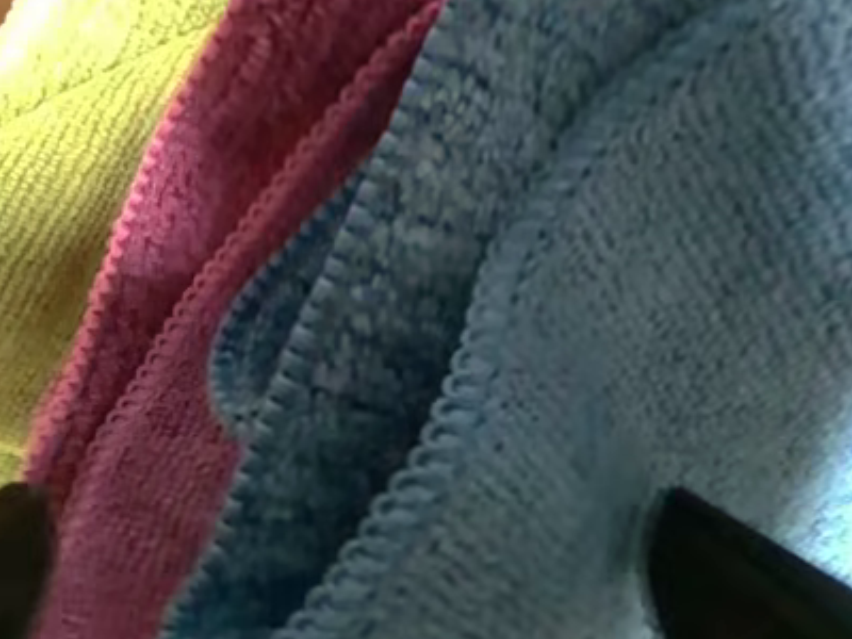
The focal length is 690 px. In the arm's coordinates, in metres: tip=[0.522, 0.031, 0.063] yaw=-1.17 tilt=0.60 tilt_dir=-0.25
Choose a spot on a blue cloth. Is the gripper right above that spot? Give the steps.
Blue cloth: pixel (644, 284)
Going straight down, the gripper lands at: (332, 521)
Offset right in the image ≈ 0.035 m
Offset up in the image ≈ 0.033 m
Image right, in the arm's axes = (cos(yaw), sin(yaw)) = (cos(-1.17), sin(-1.17)) = (0.390, -0.921)
Image up, in the arm's axes = (-sin(yaw), cos(yaw)) = (0.921, 0.390)
Move = offset right · image right + offset up · image up = 0.035 · (0.390, -0.921) + 0.033 · (0.921, 0.390) = (0.044, -0.019) m
Target = tip + move = (0.522, 0.031) + (0.044, -0.019) = (0.566, 0.012) m
Length of the move = √(0.044² + (-0.019)²) = 0.048 m
Lined up (within 0.02 m)? 0.048 ≥ 0.02, so no
